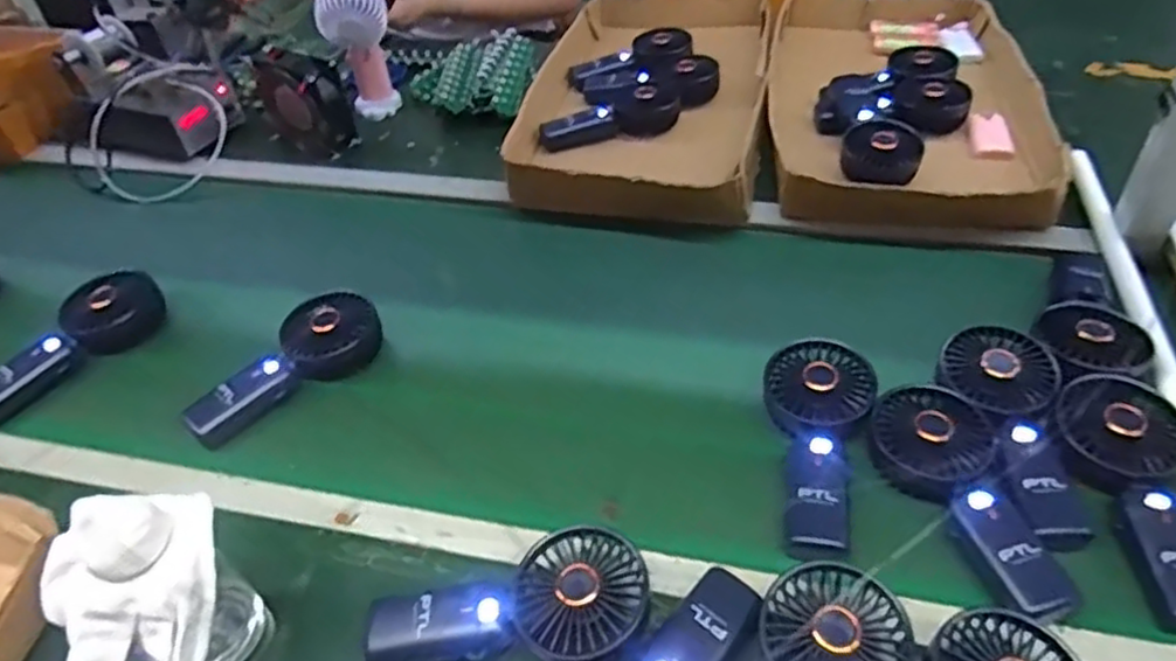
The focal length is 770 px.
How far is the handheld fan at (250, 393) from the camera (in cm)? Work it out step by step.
Endpoints: (182, 418), (378, 312)
Actual size ≈ 20.1 cm
Size in pixels = √((378 − 182)² + (418 − 312)²) = 223 px
Distance from the camera = focal length × actual size ÷ size in pixels = 770 × 20.1 ÷ 223 = 69.4 cm
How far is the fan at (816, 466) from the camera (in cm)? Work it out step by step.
Endpoints: (819, 338), (819, 556)
Actual size ≈ 16.8 cm
Size in pixels = 556 − 338 = 218 px
Distance from the camera = focal length × actual size ÷ size in pixels = 770 × 16.8 ÷ 218 = 59.3 cm
